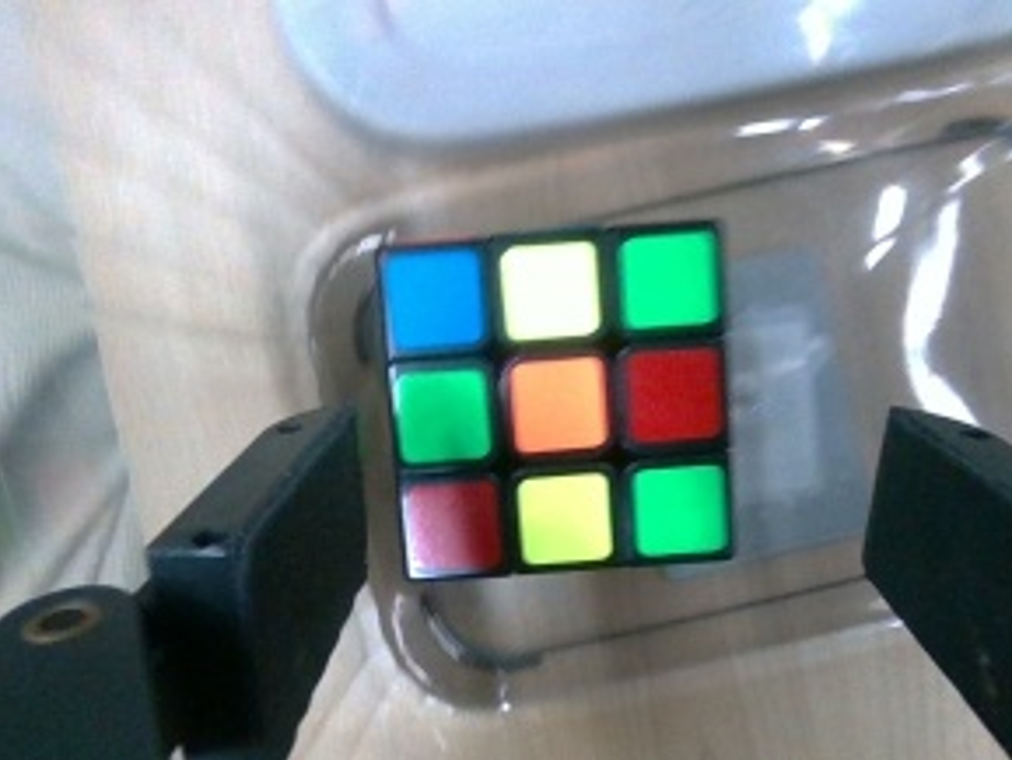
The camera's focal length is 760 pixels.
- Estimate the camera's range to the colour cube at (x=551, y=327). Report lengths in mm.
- 123 mm
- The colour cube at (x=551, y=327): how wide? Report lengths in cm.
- 5.4 cm
